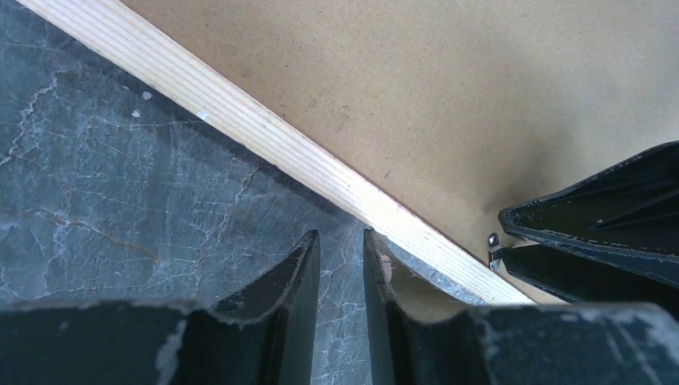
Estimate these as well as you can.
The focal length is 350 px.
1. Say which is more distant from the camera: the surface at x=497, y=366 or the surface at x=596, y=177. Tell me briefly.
The surface at x=596, y=177 is further away.
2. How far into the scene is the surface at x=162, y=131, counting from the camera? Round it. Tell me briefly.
Its depth is about 5 inches.
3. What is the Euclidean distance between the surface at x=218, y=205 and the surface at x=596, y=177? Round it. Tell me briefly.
I'd say 6 inches.
